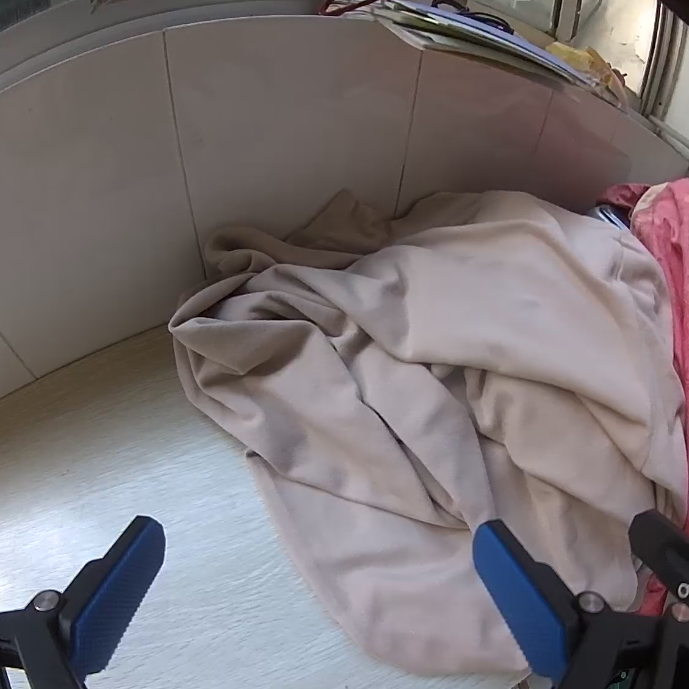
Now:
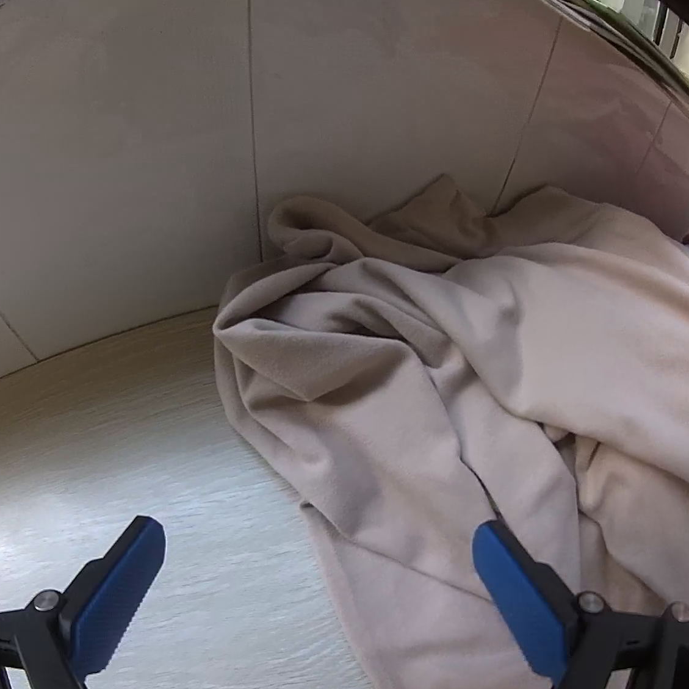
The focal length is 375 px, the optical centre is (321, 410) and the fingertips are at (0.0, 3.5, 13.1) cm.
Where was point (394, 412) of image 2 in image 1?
[306, 373]
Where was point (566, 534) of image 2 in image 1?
[462, 451]
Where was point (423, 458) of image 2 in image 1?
[330, 402]
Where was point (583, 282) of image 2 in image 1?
[455, 253]
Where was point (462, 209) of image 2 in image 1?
[362, 216]
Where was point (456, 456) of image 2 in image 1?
[356, 398]
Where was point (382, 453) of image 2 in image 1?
[300, 405]
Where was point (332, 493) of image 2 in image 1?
[266, 438]
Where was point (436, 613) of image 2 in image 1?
[362, 530]
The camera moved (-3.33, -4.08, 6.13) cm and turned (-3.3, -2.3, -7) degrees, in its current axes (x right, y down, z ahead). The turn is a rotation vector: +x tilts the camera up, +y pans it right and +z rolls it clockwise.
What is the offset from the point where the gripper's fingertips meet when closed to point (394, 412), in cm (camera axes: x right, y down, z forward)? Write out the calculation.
Same point in image 1: (306, 373)
Lens distortion: small
With the camera's turn undone = (306, 373) rotated by (3.3, 2.3, 7) degrees = (327, 350)
Shift in x = 327 - 394 = -67 px
Pixels from centre = 327 - 321 = 6 px
Depth = (focal length * move right - pixels from centre * move ahead) / shift = (375 * (-3.33) - 6 * 6.13) / (-67) = (-1248.75 - 36.78) / (-67) = -1285.53 / (-67) = 19.2 cm
Right of the camera = (x - centre x) * depth / focal length = (394 - 321) * 19.2 / 375 = 3.7 cm
Down from the camera = (y - centre y) * depth / focal length = (412 - 410) * 19.2 / 375 = 0.1 cm
Offset = (right, down, depth) - fingertips = (3.7, 0.1, 19.2) - (0.0, 3.5, 13.1) = (3.7, -3.4, 6.1) cm
Would the fingertips close on that exact spot? no
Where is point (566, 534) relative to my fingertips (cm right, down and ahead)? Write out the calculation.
Same point in image 1: (462, 451)
Lens distortion: too large to triangulate
Depth ≈ 16.0 cm
Right of the camera ≈ 13.0 cm
Down from the camera ≈ 6.6 cm
Offset = (right, down, depth) - fingertips = (13.0, 6.6, 16.0) - (0.0, 3.5, 13.1) = (13.0, 3.1, 2.9) cm
Would the fingertips close on that exact spot? no
